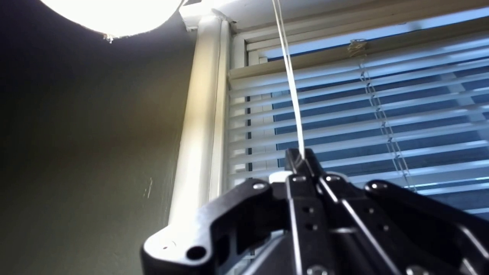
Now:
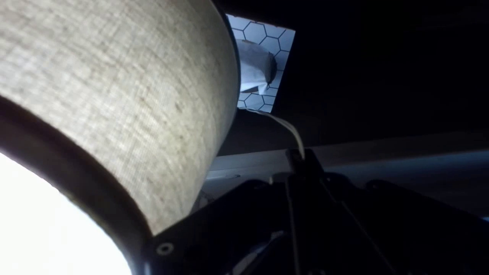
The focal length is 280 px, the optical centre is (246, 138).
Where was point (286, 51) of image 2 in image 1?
out of view
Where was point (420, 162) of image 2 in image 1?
out of view
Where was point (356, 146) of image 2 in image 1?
out of view
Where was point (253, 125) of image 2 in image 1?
out of view
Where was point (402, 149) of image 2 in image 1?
out of view
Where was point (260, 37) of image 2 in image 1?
out of view
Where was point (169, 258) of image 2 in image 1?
on the gripper
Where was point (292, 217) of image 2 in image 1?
on the gripper
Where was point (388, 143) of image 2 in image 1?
out of view
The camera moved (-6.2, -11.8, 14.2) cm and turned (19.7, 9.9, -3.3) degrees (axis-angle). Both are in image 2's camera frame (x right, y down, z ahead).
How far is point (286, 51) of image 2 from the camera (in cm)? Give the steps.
In image 1: out of view, so can't triangulate
Depth by eye: about 34.3 cm
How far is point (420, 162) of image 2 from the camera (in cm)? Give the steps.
In image 1: out of view, so can't triangulate
Depth by eye: about 40.3 cm
